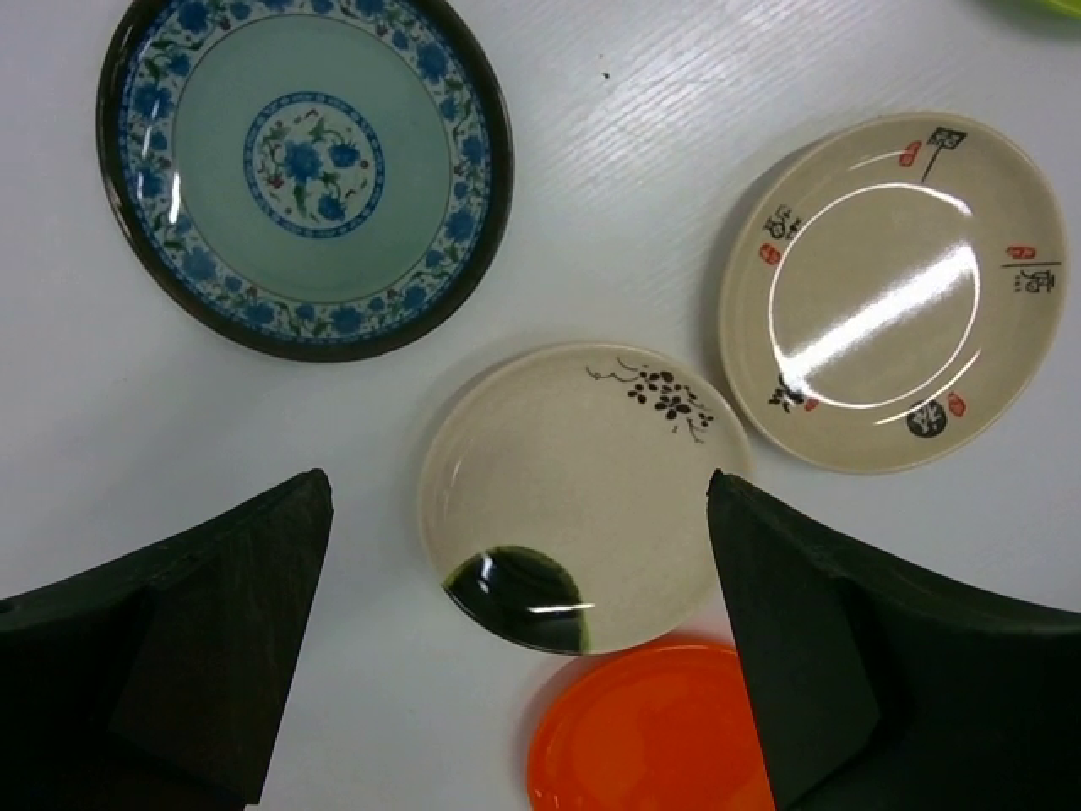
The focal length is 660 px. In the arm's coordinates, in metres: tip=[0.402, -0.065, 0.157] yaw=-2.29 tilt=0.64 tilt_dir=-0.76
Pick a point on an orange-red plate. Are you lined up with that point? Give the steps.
Orange-red plate: at (654, 734)
Spot straight below the gripper: (519, 375)
Error right in the picture ≈ 0.068 m
Error up in the picture ≈ -0.197 m
Picture right, in the arm's axes = (cos(yaw), sin(yaw)) = (cos(-2.29), sin(-2.29)) = (-0.659, -0.752)
Picture up, in the arm's axes = (-sin(yaw), cos(yaw)) = (0.752, -0.659)
Move = error right × picture right + error up × picture up = 0.068 × (-0.659, -0.752) + (-0.197) × (0.752, -0.659) = (-0.193, 0.079) m
New position = tip + move = (0.402, -0.065) + (-0.193, 0.079) = (0.209, 0.014) m
Length of the move = √((-0.193)² + 0.079²) = 0.209 m
Lined up (within 0.02 m)? 0.209 ≥ 0.02, so no
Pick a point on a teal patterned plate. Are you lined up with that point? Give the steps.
Teal patterned plate: at (306, 152)
Spot straight below the gripper: (519, 375)
Error right in the picture ≈ -0.082 m
Error up in the picture ≈ 0.089 m
Picture right, in the arm's axes = (cos(yaw), sin(yaw)) = (cos(-2.29), sin(-2.29)) = (-0.659, -0.752)
Picture up, in the arm's axes = (-sin(yaw), cos(yaw)) = (0.752, -0.659)
Move = error right × picture right + error up × picture up = -0.082 × (-0.659, -0.752) + 0.089 × (0.752, -0.659) = (0.121, 0.003) m
New position = tip + move = (0.402, -0.065) + (0.121, 0.003) = (0.523, -0.062) m
Length of the move = √(0.121² + 0.003²) = 0.121 m
Lined up (within 0.02 m)? 0.121 ≥ 0.02, so no
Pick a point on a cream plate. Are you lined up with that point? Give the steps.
Cream plate: at (896, 288)
Spot straight below the gripper: (519, 375)
Error right in the picture ≈ 0.166 m
Error up in the picture ≈ 0.035 m
Picture right, in the arm's axes = (cos(yaw), sin(yaw)) = (cos(-2.29), sin(-2.29)) = (-0.659, -0.752)
Picture up, in the arm's axes = (-sin(yaw), cos(yaw)) = (0.752, -0.659)
Move = error right × picture right + error up × picture up = 0.166 × (-0.659, -0.752) + 0.035 × (0.752, -0.659) = (-0.083, -0.148) m
New position = tip + move = (0.402, -0.065) + (-0.083, -0.148) = (0.319, -0.213) m
Length of the move = √((-0.083)² + (-0.148)²) = 0.170 m
Lined up (within 0.02 m)? 0.170 ≥ 0.02, so no
